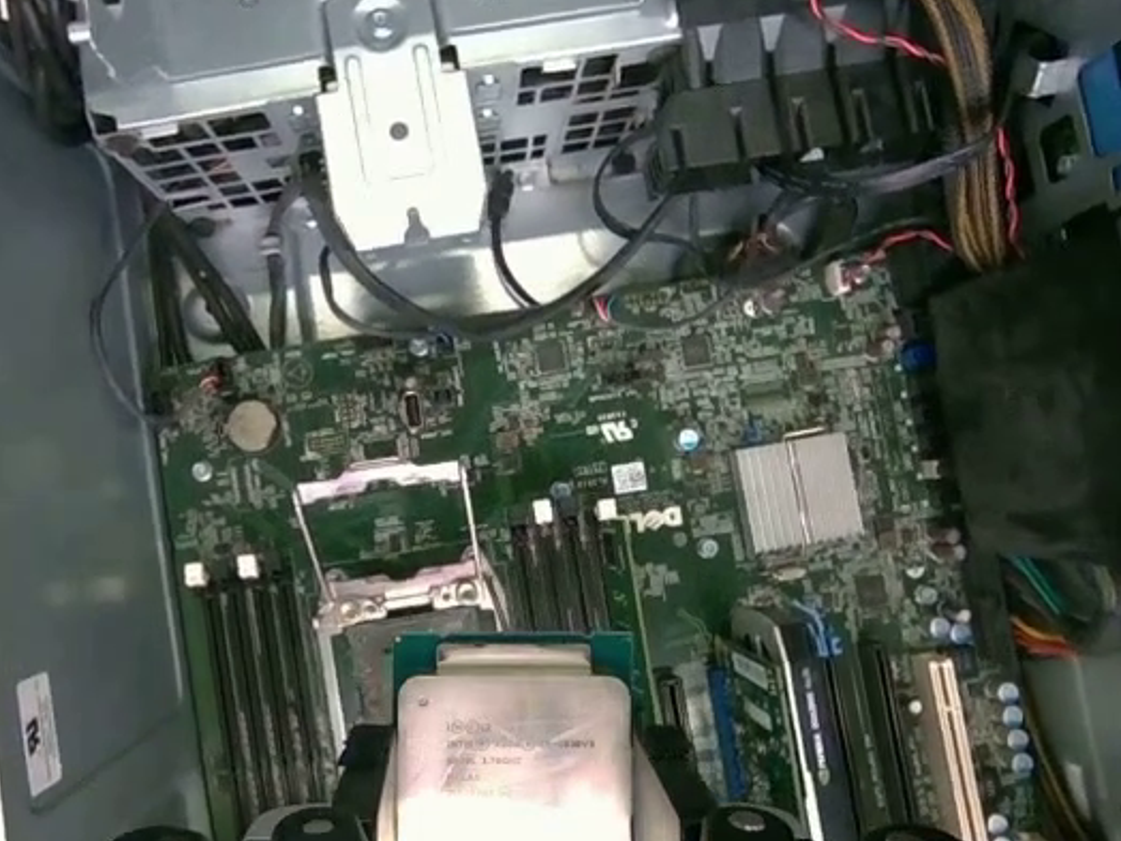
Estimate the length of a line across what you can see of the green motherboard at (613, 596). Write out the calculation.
Real size ≈ 30.6 cm
Opposite edges: (189, 656), (958, 549)
Size in the image = √((958 − 189)² + (656 − 549)²) = 776 px
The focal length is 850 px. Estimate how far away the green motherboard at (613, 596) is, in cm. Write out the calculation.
Depth = focal length × real size ÷ size in the image = 850 × 30.6 ÷ 776 = 33.5 cm
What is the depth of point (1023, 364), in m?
0.270
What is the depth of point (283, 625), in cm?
33.3
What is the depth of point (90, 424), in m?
0.291
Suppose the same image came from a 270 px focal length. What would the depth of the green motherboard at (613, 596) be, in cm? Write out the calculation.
Depth = focal length × real size ÷ size in the image = 270 × 30.6 ÷ 776 = 10.6 cm
